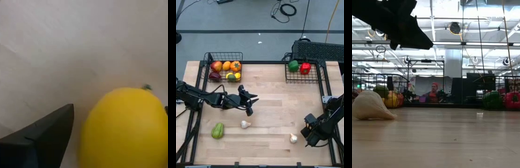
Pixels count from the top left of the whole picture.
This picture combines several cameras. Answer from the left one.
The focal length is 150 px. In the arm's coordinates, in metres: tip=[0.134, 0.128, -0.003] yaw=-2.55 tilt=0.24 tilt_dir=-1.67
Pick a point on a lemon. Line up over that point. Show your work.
Lemon: pixel (126, 128)
Spot straight below the gripper: (120, 110)
Offset right in the picture ≈ -0.006 m, ignoring height (the point only appears right of the landing spot because of the viewpoint)
Offset up in the picture ≈ 0.004 m
Picture right, in the arm's axes = (cos(yaw), sin(yaw)) = (cos(-2.55), sin(-2.55)) = (-0.830, -0.558)
Picture up, in the arm's axes = (-sin(yaw), cos(yaw)) = (0.558, -0.830)
Move = offset right × picture right + offset up × picture up = -0.006 × (-0.830, -0.558) + 0.004 × (0.558, -0.830) = (0.007, 0.000) m
Goal = tip + move = (0.134, 0.128) + (0.007, 0.000) = (0.141, 0.128) m
Length of the move = √(0.007² + 0.000²) = 0.007 m
Lined up already (within 0.02 m)? 0.007 < 0.02, so yes
